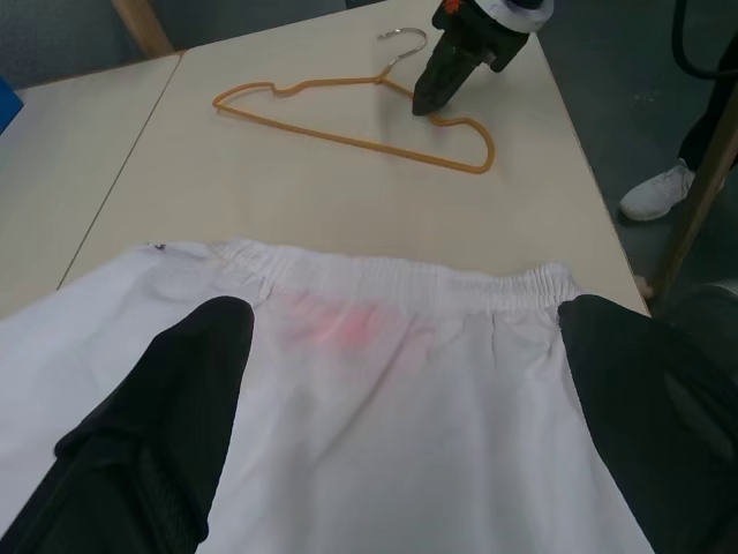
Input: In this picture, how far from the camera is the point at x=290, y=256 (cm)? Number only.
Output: 28
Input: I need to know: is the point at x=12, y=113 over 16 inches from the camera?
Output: Yes.
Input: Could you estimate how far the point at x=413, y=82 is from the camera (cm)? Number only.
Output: 39
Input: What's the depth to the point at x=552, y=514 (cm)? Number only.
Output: 17
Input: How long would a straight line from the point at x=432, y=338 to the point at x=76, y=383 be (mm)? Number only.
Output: 197
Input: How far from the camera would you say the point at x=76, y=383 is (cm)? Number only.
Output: 25
